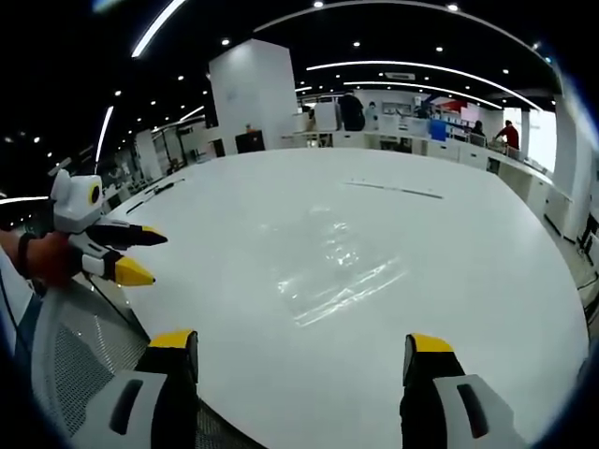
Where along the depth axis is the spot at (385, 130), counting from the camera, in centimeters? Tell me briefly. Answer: The estimated depth of the spot at (385, 130) from the camera is 202.1 centimeters.
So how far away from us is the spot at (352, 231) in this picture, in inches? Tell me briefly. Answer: The camera sees the spot at (352, 231) at a depth of 13.5 inches.
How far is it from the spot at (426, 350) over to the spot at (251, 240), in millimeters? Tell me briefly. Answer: A string stretched from the spot at (426, 350) to the spot at (251, 240) would measure 329 millimeters.
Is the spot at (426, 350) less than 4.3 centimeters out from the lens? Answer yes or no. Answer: No.
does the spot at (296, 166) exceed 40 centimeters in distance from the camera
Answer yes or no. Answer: Yes.
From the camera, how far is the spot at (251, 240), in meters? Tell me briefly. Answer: The spot at (251, 240) has a depth from the camera of 0.356 meters.
